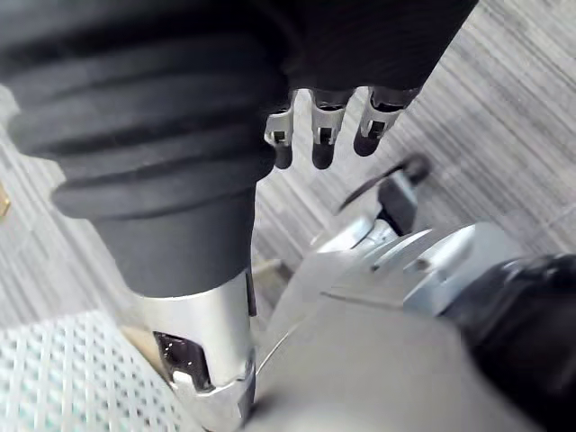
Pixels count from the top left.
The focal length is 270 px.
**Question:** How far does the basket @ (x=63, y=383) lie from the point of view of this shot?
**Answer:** 173 millimetres

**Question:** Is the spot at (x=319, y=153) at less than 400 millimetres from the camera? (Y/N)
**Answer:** Y

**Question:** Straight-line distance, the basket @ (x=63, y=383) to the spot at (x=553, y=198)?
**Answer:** 690 millimetres

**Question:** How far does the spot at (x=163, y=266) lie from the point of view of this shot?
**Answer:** 62 millimetres

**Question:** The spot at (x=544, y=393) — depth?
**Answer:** 90 millimetres

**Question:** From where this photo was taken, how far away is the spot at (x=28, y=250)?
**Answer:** 1036 millimetres

